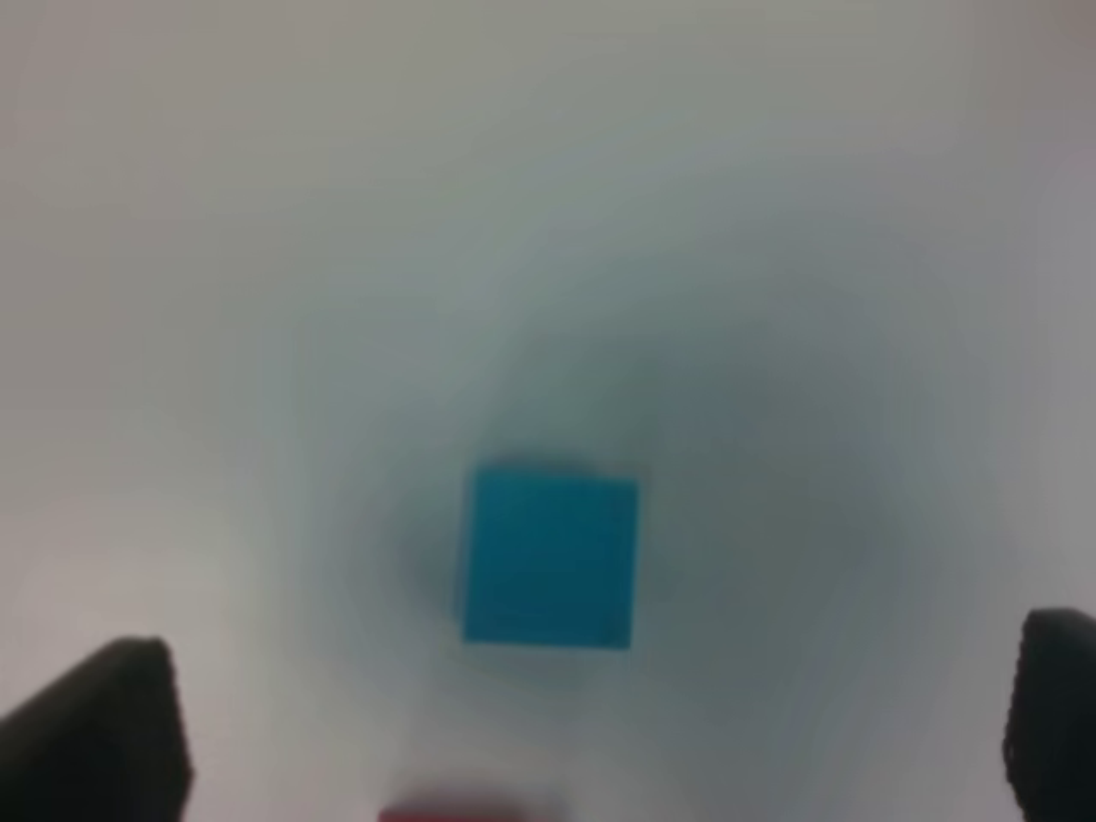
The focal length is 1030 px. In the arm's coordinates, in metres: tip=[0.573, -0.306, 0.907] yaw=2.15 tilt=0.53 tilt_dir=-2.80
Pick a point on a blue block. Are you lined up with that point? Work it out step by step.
Blue block: at (550, 552)
Spot straight below the gripper: (495, 616)
Gap right in the image ≈ 0.013 m
Gap up in the image ≈ 0.014 m
Image right, in the arm's axes = (cos(yaw), sin(yaw)) = (cos(2.15), sin(2.15)) = (-0.547, 0.837)
Image up, in the arm's axes = (-sin(yaw), cos(yaw)) = (-0.837, -0.547)
Move = gap right × image right + gap up × image up = 0.013 × (-0.547, 0.837) + 0.014 × (-0.837, -0.547) = (-0.019, 0.003) m
New position = tip + move = (0.573, -0.306) + (-0.019, 0.003) = (0.554, -0.303) m
Length of the move = √((-0.019)² + 0.003²) = 0.019 m
Lined up (within 0.02 m)? 0.019 < 0.02, so yes
